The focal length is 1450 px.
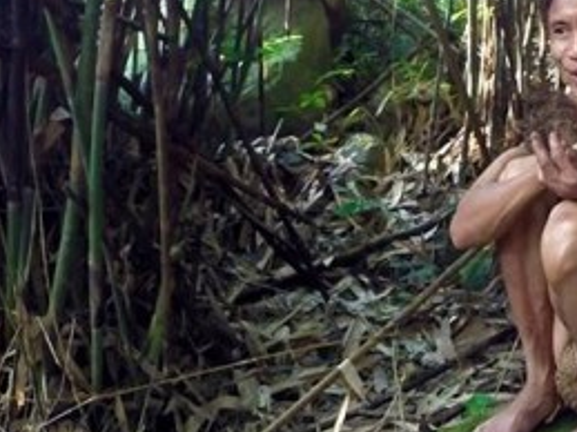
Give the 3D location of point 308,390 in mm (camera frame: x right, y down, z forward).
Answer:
(41, 361, 3003)

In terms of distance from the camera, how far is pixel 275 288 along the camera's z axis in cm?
350

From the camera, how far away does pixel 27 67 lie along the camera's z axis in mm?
2726

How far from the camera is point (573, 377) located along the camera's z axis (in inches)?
95.1

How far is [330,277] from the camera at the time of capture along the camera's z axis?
358cm

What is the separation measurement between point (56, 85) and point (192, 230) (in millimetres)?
556

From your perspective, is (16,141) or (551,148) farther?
(16,141)

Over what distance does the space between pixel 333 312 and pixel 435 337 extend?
0.32 meters

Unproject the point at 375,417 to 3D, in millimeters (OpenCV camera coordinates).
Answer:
(172, 400, 2891)

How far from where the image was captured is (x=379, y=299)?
346 cm

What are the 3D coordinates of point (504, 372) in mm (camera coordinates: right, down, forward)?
(440, 320, 2978)

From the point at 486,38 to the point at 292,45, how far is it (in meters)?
0.75

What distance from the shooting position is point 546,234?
219 cm

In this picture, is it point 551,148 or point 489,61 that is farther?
point 489,61

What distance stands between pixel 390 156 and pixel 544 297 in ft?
6.31

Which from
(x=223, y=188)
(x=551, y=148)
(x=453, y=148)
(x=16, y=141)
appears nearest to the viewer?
(x=551, y=148)

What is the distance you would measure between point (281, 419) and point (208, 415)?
0.26 meters

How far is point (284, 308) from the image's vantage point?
344 centimetres

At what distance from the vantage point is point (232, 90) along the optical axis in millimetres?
3407

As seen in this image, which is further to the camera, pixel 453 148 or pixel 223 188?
pixel 453 148

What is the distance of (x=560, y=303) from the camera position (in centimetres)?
220

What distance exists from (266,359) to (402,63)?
1806mm

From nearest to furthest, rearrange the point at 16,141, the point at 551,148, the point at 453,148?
the point at 551,148
the point at 16,141
the point at 453,148
